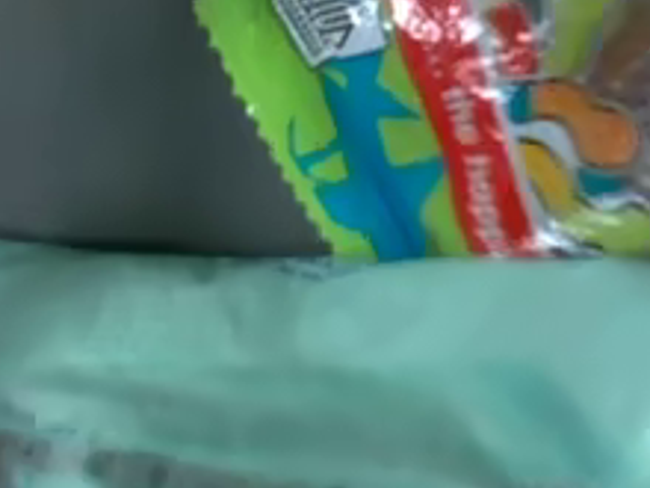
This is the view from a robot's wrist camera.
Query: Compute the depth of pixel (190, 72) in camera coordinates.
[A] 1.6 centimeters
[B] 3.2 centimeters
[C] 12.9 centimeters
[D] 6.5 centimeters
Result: C
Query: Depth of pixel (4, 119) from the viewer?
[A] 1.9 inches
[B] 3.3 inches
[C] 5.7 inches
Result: C
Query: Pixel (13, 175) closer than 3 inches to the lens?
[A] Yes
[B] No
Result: B
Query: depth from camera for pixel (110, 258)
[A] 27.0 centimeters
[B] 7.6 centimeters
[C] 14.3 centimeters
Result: C
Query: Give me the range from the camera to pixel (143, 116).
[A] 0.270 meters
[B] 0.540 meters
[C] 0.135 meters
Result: C
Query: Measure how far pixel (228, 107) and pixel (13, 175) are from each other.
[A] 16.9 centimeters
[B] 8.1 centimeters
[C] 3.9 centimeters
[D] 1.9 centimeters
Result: C
